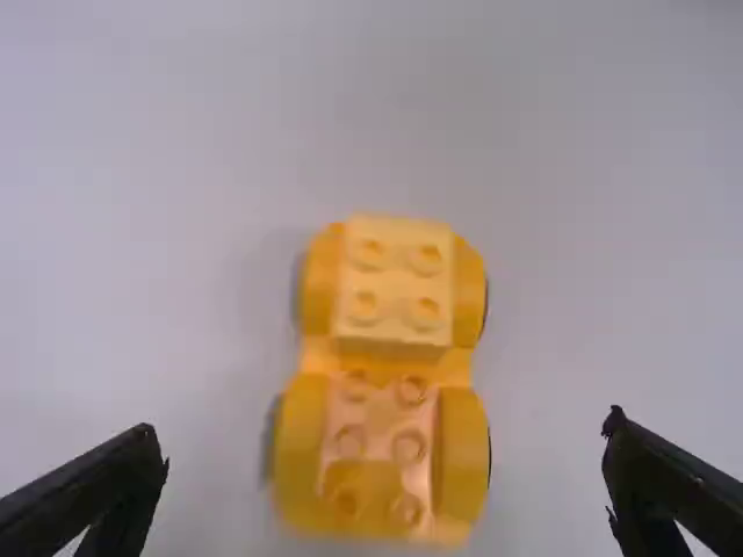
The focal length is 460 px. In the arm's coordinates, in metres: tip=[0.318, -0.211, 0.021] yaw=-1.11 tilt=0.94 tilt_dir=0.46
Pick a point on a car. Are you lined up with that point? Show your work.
Car: at (467, 458)
Going straight down, the gripper lands at: (383, 463)
Offset right in the image ≈ 0.021 m
Offset up in the image ≈ 0.001 m
Image right, in the arm's axes = (cos(yaw), sin(yaw)) = (cos(-1.11), sin(-1.11)) = (0.445, -0.896)
Image up, in the arm's axes = (-sin(yaw), cos(yaw)) = (0.896, 0.445)
Move = offset right × image right + offset up × image up = 0.021 × (0.445, -0.896) + 0.001 × (0.896, 0.445) = (0.010, -0.018) m
Target = tip + move = (0.318, -0.211) + (0.010, -0.018) = (0.328, -0.229) m
Length of the move = √(0.010² + (-0.018)²) = 0.021 m
Lined up (within 0.02 m)? 0.021 ≥ 0.02, so no
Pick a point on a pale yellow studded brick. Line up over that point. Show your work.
Pale yellow studded brick: at (394, 280)
Going straight down, the gripper lands at: (383, 463)
Offset right in the image ≈ 0.003 m
Offset up in the image ≈ 0.048 m
Image right, in the arm's axes = (cos(yaw), sin(yaw)) = (cos(-1.11), sin(-1.11)) = (0.445, -0.896)
Image up, in the arm's axes = (-sin(yaw), cos(yaw)) = (0.896, 0.445)
Move = offset right × image right + offset up × image up = 0.003 × (0.445, -0.896) + 0.048 × (0.896, 0.445) = (0.044, 0.019) m
Target = tip + move = (0.318, -0.211) + (0.044, 0.019) = (0.362, -0.192) m
Length of the move = √(0.044² + 0.019²) = 0.048 m
Lined up before moving (within 0.02 m)? 0.048 ≥ 0.02, so no
